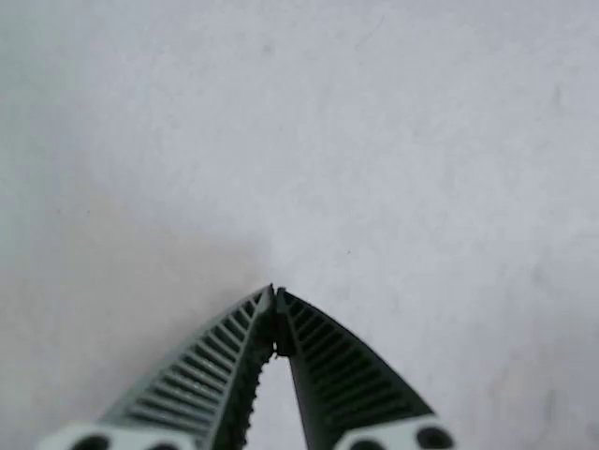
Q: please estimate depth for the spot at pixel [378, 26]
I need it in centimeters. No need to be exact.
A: Close to 17cm.
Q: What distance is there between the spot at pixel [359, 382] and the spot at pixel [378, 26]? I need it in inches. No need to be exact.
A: Estimated: 6in.
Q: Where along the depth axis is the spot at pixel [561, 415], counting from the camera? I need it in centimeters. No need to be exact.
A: Estimated at 15cm.
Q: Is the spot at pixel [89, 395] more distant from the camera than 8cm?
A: yes
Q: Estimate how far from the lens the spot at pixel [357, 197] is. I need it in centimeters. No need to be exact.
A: Roughly 16cm.
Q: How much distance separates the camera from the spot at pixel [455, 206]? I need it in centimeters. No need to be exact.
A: Close to 16cm.
